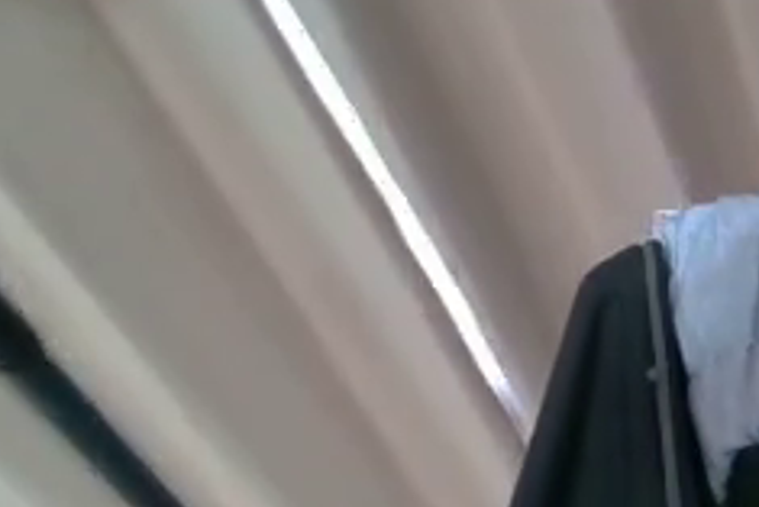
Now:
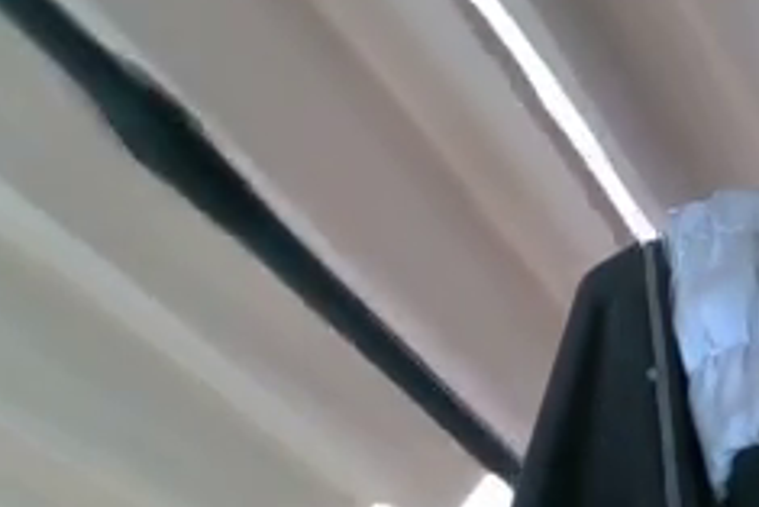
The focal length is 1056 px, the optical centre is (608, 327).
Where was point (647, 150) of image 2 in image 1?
[518, 331]
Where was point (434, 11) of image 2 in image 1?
[307, 166]
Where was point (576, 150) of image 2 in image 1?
[443, 322]
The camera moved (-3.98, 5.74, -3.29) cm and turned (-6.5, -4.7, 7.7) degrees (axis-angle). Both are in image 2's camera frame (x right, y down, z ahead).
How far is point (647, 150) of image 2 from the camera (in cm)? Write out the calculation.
Same point in image 1: (518, 331)
Lens distortion: small
Corrected for the turn = (518, 331) rotated by (6.5, 4.7, -7.7) degrees = (598, 217)
Shift in y = 217 − 150 = 67 px
Pixels from centre = 217 − 327 = -110 px
Depth = (focal length × move down − pixels from centre × move ahead) ÷ shift = (1056 × 5.74 − (-110) × (-3.29)) ÷ 67 = (6061.44 − 361.9) ÷ 67 = 5699.54 ÷ 67 = 85.1 cm
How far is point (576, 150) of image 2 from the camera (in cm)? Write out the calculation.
Same point in image 1: (443, 322)
Lens distortion: small
Corrected for the turn = (443, 322) rotated by (6.5, 4.7, -7.7) degrees = (523, 219)
Shift in y = 219 − 150 = 69 px
Pixels from centre = 219 − 327 = -108 px
Depth = (focal length × move down − pixels from centre × move ahead) ÷ shift = (1056 × 5.74 − (-108) × (-3.29)) ÷ 69 = (6061.44 − 355.32) ÷ 69 = 5706.12 ÷ 69 = 82.7 cm
